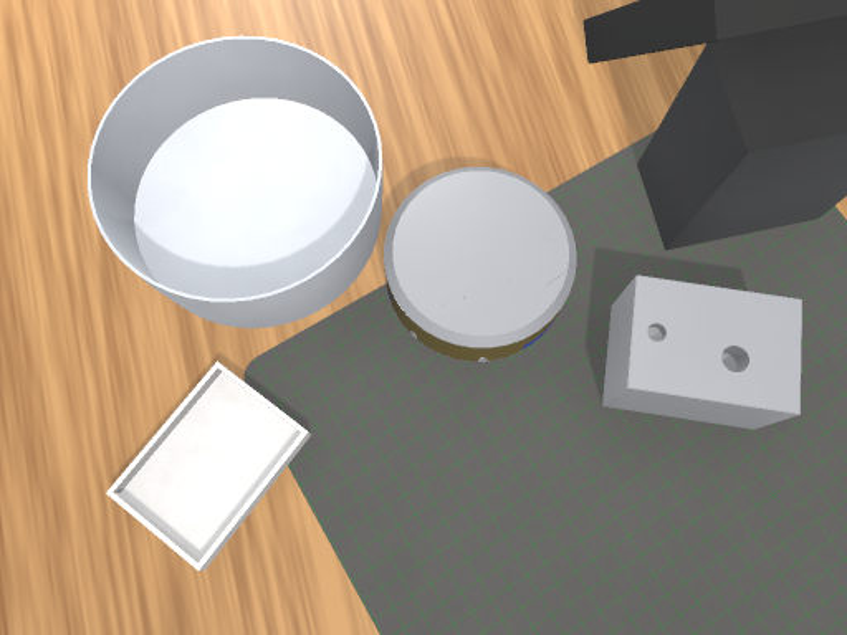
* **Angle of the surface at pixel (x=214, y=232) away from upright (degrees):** 90
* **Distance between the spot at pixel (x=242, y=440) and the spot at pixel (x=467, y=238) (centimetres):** 13.5
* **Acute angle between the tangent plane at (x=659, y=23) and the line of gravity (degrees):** 0
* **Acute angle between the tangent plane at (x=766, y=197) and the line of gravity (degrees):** 0
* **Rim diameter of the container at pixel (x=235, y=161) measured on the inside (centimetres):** 12.3
